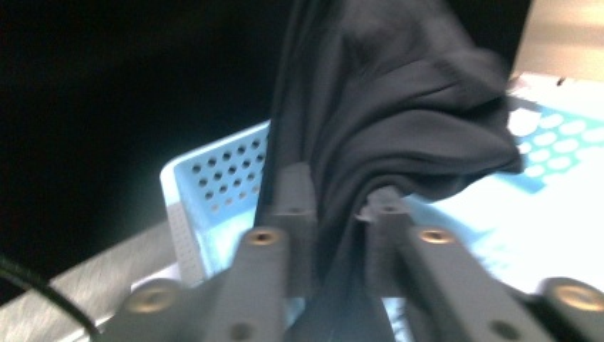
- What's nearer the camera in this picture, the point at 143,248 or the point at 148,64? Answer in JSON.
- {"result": "point at 148,64"}
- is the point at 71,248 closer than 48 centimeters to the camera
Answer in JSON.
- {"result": false}
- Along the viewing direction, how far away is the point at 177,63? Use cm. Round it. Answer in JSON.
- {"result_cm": 90}
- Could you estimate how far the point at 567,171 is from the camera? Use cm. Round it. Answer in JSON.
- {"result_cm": 24}
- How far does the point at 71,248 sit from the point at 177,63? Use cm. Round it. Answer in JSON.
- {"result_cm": 82}
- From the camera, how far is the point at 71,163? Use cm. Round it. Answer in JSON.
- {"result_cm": 97}
